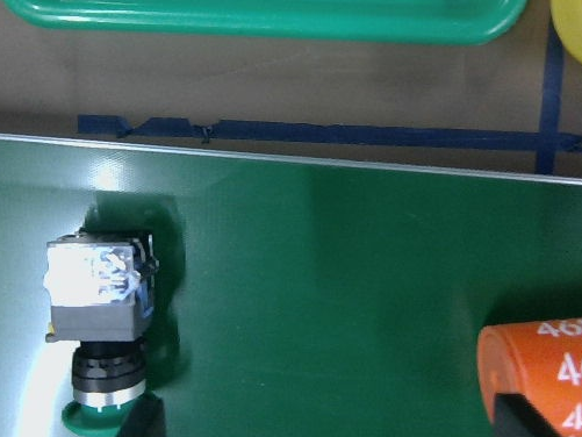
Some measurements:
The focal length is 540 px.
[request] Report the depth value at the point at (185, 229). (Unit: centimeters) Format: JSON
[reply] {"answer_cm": 22.7}
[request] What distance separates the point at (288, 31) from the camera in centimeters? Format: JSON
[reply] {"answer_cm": 25.1}
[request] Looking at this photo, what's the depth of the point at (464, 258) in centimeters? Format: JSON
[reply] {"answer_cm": 22.9}
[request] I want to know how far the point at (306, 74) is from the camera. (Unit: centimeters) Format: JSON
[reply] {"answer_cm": 28.0}
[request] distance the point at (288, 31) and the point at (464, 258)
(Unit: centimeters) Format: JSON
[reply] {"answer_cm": 13.0}
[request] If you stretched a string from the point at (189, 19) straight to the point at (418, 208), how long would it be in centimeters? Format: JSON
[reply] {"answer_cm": 13.6}
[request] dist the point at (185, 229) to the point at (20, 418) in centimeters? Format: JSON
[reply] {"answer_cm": 11.6}
